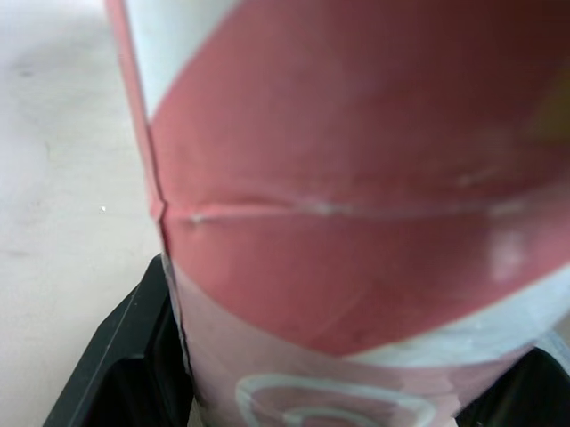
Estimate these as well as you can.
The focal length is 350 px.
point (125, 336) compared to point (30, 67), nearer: Point (125, 336)
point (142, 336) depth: 6.0 centimeters
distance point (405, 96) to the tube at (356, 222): 1.8 centimeters
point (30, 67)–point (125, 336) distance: 20.3 centimeters
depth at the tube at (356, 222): 5.1 centimeters
